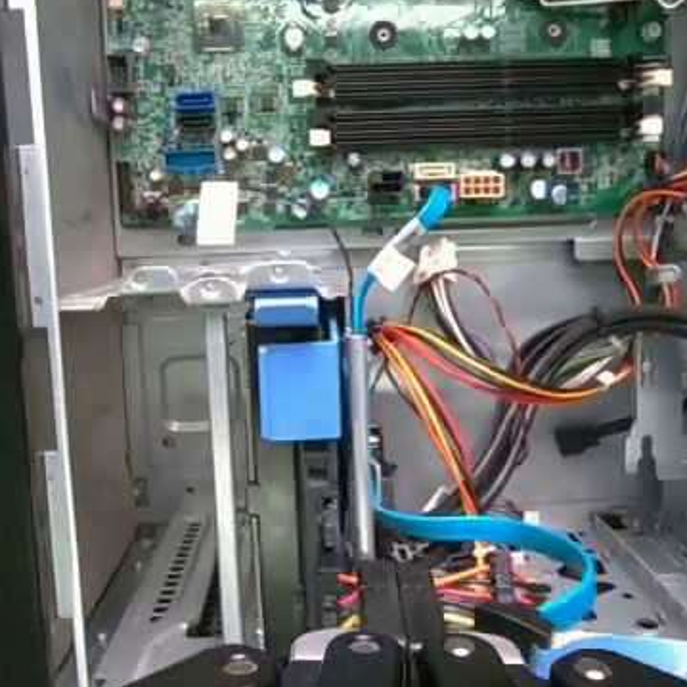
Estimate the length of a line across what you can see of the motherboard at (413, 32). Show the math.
True size ≈ 24.1 cm
Edges: (106, 32), (663, 32)
Size in the image = 663 - 106 = 557 px
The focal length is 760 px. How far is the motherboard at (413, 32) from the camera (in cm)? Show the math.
Distance from the camera = focal length × true size / size in the image = 760 × 24.1 / 557 = 32.9 cm
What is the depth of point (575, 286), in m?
0.35
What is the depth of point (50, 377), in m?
0.19
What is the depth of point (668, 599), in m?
0.28
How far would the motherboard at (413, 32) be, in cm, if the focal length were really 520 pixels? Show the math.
Distance from the camera = focal length × true size / size in the image = 520 × 24.1 / 557 = 22.5 cm
